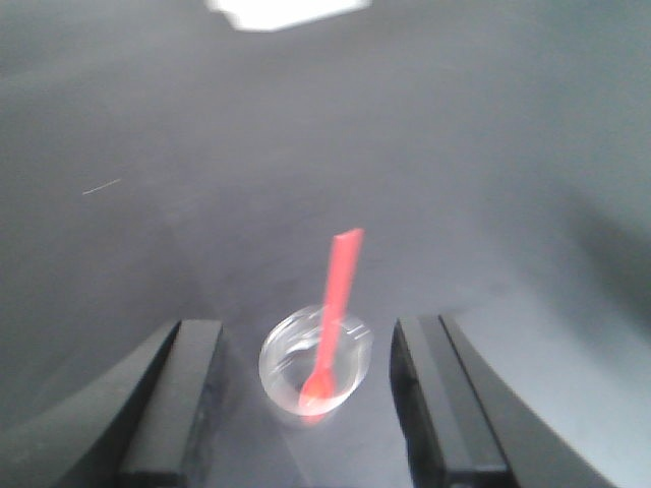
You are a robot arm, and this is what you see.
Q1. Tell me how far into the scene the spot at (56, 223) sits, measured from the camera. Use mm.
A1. About 399 millimeters.

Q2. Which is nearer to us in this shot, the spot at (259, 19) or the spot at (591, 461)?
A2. The spot at (591, 461).

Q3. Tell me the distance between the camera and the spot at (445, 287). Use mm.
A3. About 390 millimeters.

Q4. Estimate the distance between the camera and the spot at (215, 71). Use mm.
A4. About 493 millimeters.

